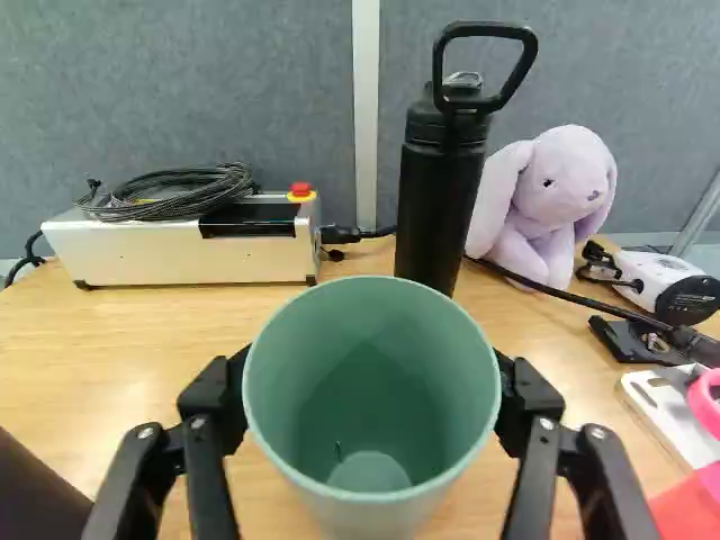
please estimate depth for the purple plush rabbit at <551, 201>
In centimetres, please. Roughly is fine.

33 cm

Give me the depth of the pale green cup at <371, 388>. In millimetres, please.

169 mm

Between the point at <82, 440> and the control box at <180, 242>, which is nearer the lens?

The point at <82, 440>

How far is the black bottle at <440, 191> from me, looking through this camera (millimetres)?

227 mm

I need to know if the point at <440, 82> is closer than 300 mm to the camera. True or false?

True

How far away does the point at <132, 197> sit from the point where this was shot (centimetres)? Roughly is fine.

39 cm

